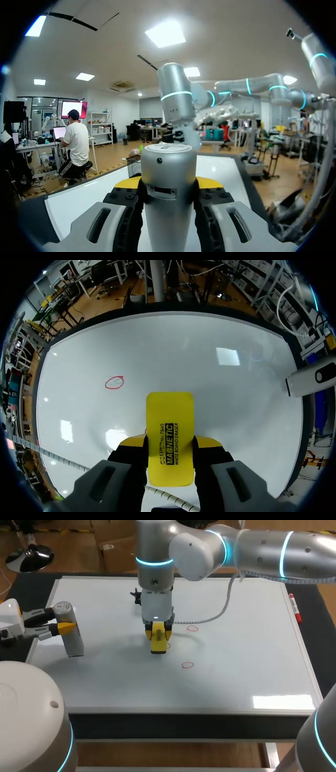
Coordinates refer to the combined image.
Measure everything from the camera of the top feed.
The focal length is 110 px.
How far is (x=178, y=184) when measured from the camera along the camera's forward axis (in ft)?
0.26

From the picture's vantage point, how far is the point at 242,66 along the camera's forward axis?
7.380 feet

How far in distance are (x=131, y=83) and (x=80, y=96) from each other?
2850mm

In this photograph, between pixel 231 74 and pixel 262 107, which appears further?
pixel 262 107

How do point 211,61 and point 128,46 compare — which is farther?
point 211,61

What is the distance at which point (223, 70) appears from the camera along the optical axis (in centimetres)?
274.0

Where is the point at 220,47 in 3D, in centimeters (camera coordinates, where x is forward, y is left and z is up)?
(170.1, -106.7, 177.3)

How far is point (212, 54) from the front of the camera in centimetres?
206.5

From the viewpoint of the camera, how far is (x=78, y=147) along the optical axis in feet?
3.69

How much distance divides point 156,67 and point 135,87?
6.304 feet

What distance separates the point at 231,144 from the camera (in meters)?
4.62

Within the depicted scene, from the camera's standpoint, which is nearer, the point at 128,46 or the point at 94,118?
the point at 128,46

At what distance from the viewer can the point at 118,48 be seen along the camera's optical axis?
170.2 cm

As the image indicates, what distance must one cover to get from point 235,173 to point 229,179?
3.39 inches

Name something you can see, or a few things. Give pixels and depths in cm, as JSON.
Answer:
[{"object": "probe", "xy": [169, 158], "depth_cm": 7.9}]

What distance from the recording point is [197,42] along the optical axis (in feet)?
5.56

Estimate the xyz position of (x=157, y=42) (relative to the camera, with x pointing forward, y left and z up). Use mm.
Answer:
(1676, 254, 1710)

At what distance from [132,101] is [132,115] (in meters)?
0.79
